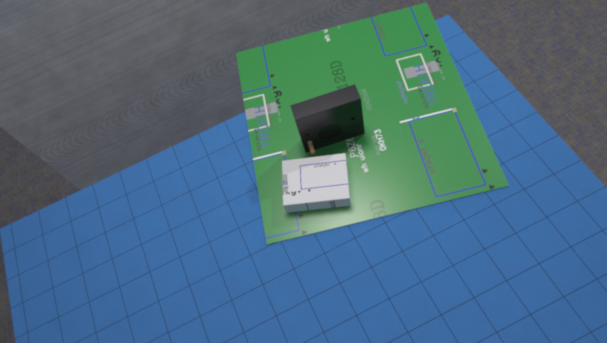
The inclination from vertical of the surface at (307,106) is 90 degrees.
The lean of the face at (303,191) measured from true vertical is 90 degrees.
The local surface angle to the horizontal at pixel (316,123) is 90 degrees.
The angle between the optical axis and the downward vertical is 30 degrees.
